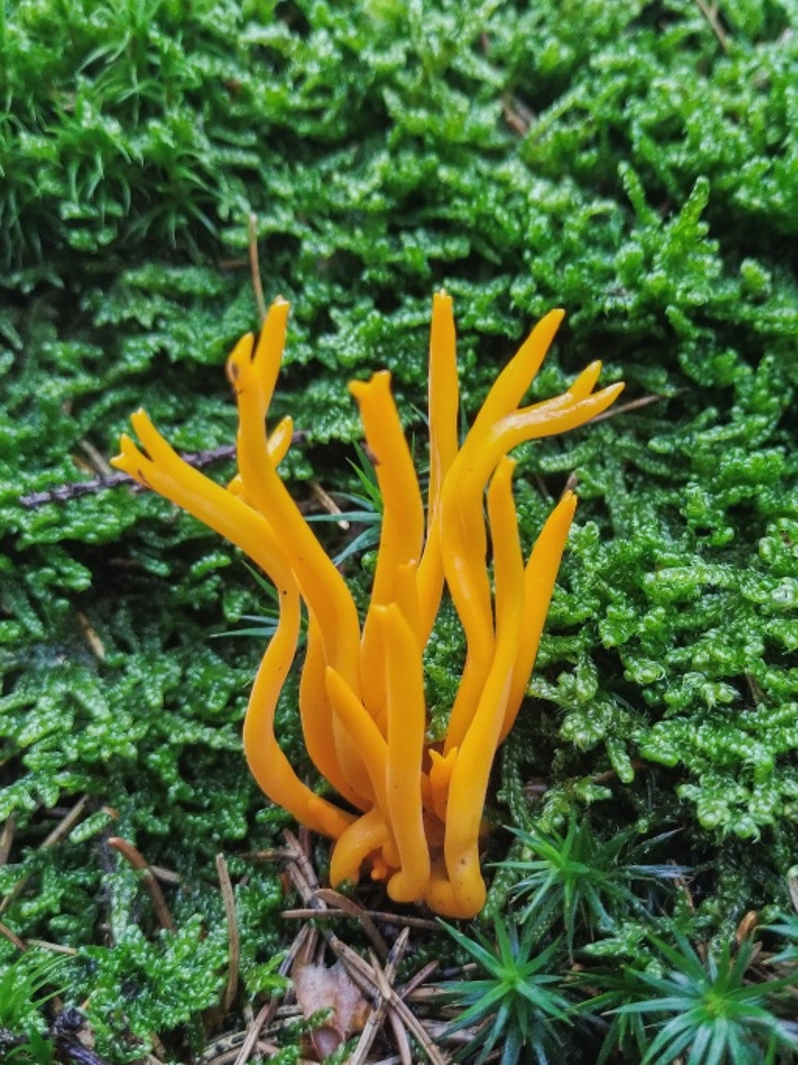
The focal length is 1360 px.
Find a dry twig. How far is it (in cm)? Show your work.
Position in the image: (231, 934)
Endpoints: (223, 855), (228, 1012)
Size in the image = sqrt((228 - 223)^2 + (1012 - 855)^2) = 157 px
True size: about 1.6 cm
Distance = focal length * true size / size in the image = 1360 * 1.6 / 157 = 13.9 cm
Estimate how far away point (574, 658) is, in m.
0.15
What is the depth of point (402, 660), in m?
0.12
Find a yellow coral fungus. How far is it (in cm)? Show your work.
Position in the image: (402, 610)
Endpoints: (402, 900), (435, 297)
Size in the image = sqrt((435 - 402)^2 + (900 - 297)^2) = 604 px
True size: about 5.7 cm
Distance = focal length * true size / size in the image = 1360 * 5.7 / 604 = 12.8 cm
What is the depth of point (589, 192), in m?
0.18
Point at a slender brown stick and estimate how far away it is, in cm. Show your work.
Position in the image: (370, 914)
Endpoints: (281, 911), (440, 927)
Size in the image = sqrt((440 - 281)^2 + (927 - 911)^2) = 160 px
True size: about 1.7 cm
Distance = focal length * true size / size in the image = 1360 * 1.7 / 160 = 14.4 cm
